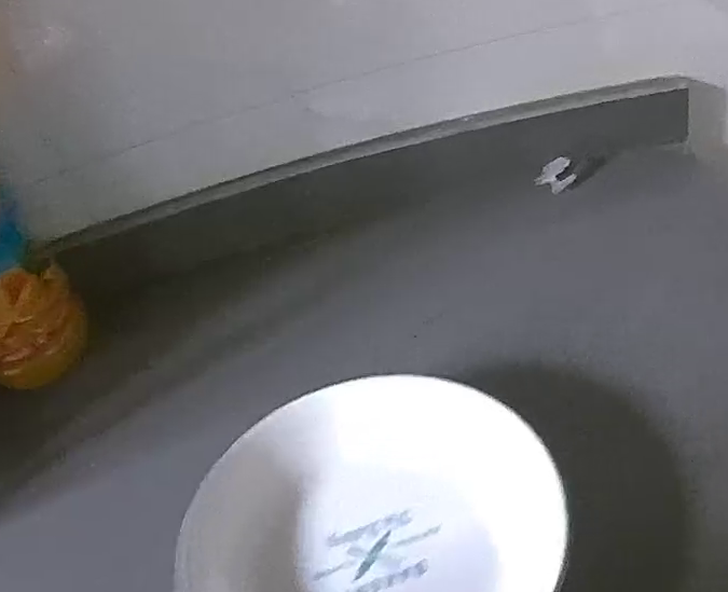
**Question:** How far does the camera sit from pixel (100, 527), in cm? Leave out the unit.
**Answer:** 40.7

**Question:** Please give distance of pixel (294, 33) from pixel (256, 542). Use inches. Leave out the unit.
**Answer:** 11.6

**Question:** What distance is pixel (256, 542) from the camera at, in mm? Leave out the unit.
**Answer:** 372

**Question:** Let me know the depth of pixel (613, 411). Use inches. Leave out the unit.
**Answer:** 15.4

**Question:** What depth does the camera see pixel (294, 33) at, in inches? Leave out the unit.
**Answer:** 18.3

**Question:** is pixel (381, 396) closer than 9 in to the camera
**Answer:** Nope.

